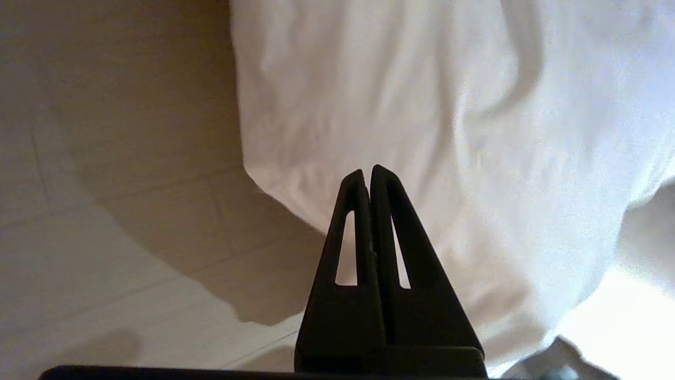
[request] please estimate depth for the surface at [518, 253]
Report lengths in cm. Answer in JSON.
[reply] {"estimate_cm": 32.3}
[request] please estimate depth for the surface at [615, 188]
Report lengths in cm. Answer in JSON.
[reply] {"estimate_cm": 33.6}
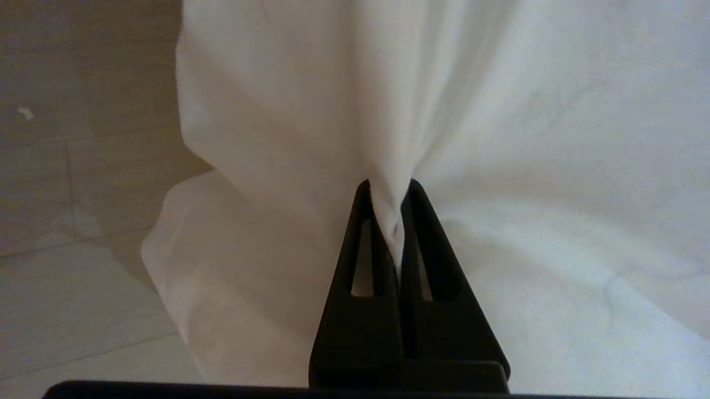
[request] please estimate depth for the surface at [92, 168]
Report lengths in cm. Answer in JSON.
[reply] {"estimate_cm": 60.7}
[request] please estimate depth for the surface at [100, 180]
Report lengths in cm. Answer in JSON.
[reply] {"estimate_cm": 60.6}
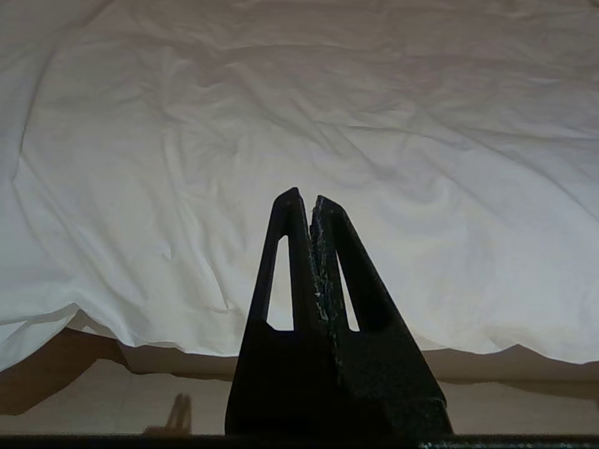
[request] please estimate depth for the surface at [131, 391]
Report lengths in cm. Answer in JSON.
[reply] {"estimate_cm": 81.3}
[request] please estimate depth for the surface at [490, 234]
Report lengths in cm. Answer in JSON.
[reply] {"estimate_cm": 45.9}
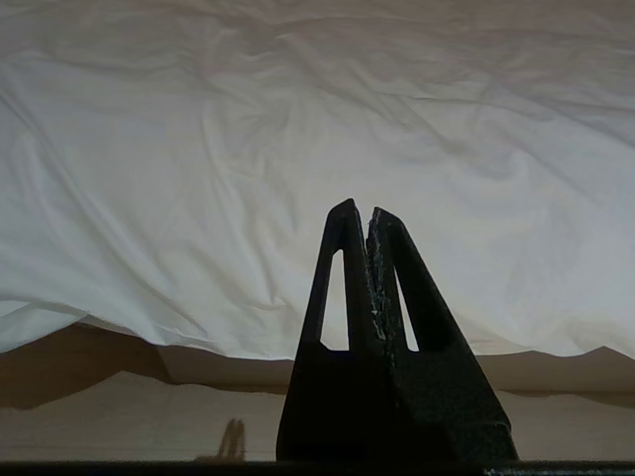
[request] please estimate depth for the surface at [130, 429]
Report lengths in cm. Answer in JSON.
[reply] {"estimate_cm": 78.0}
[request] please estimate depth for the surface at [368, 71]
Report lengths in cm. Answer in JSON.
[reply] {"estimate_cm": 50.4}
